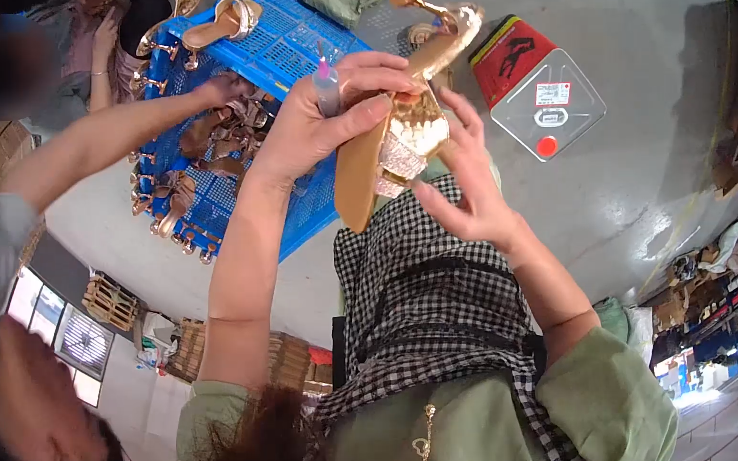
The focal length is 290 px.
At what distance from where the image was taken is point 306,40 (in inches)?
23.24

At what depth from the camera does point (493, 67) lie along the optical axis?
610 mm

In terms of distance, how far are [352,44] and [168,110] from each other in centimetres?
57.4

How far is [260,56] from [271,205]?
1.235 feet

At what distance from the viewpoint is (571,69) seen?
0.439 meters

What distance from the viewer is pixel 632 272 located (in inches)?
64.96

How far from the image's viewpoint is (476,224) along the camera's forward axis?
257mm

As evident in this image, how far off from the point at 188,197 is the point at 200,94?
26.31 inches

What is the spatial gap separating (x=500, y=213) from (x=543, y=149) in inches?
20.12

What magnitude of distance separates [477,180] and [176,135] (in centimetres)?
96.5

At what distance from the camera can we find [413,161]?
0.212m

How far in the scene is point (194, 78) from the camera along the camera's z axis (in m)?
0.638

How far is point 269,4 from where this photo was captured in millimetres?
556

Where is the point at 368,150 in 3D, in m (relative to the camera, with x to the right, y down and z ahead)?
(0.000, -0.058, 0.208)

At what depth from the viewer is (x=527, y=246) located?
0.286m

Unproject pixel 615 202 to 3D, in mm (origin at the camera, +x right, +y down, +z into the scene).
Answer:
(1263, -109, 1099)

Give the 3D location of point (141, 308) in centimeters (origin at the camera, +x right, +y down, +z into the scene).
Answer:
(-635.4, 235.4, 614.6)

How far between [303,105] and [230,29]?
1.392 ft
